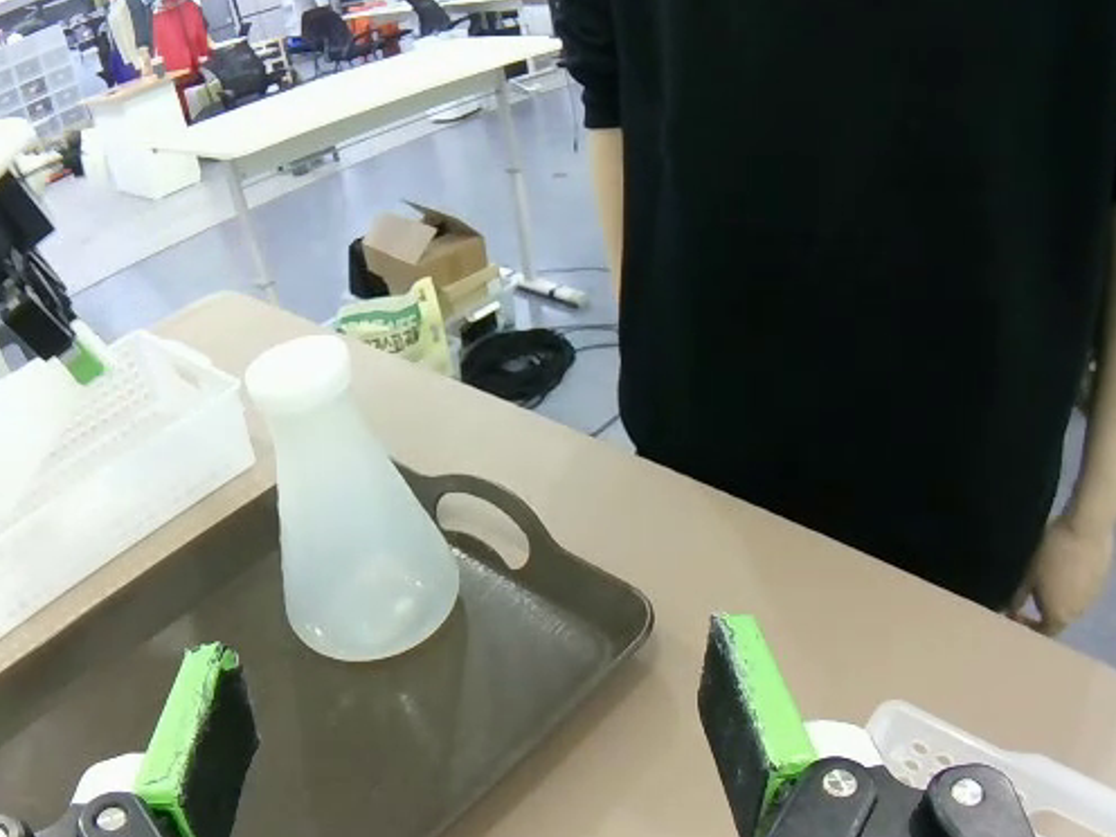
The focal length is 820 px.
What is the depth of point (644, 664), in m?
0.41
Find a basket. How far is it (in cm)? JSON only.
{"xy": [151, 437], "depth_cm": 55.2}
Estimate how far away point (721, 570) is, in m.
0.46
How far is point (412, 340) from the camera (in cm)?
212.9
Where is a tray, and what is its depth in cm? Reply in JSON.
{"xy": [376, 752], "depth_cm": 39.7}
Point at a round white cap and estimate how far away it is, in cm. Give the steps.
Position in the image: (302, 374)
Endpoints: (250, 391), (350, 358)
Span in pixels = sqrt((350 - 250)^2 + (391 - 358)^2) = 105 px
Real span ≈ 4.9 cm
Distance from the camera = focal length * real span / span in pixels = 820 * 4.9 / 105 = 38.3 cm
